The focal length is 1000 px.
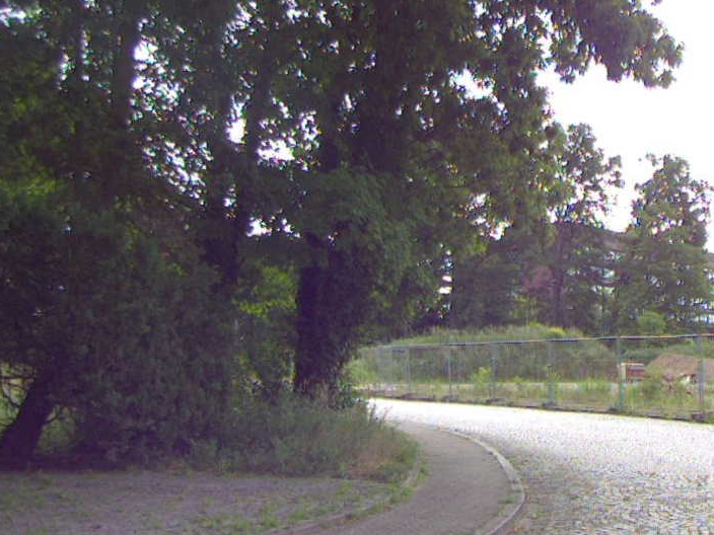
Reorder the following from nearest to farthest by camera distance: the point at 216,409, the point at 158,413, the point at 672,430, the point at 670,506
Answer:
the point at 670,506
the point at 158,413
the point at 216,409
the point at 672,430

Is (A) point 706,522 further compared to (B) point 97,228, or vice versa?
(B) point 97,228

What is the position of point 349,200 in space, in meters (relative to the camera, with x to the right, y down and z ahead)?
(-0.09, -0.94, 15.08)

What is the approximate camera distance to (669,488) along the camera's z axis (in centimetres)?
1115

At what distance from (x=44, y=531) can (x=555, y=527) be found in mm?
4443

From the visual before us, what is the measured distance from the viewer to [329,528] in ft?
27.9

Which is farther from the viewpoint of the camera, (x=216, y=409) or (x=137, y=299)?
(x=216, y=409)

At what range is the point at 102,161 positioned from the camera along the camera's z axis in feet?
46.3

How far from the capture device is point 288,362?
2066 centimetres

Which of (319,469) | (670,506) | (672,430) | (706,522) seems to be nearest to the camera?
(706,522)

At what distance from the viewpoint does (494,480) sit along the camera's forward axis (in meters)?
11.8

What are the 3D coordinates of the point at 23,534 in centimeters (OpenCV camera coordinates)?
(-252, 196, 766)

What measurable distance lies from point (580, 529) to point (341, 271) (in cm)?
1068

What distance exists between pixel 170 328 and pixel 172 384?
2632 mm

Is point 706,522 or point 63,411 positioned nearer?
point 706,522

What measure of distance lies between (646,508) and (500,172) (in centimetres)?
977

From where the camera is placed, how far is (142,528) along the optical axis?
26.5ft

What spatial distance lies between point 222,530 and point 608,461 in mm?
7810

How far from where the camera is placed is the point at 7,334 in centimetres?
1244

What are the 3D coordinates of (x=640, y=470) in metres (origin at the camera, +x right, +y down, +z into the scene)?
(3.82, 2.63, 13.02)

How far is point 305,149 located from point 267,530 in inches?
603

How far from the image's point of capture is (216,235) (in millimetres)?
19760

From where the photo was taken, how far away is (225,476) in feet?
36.8
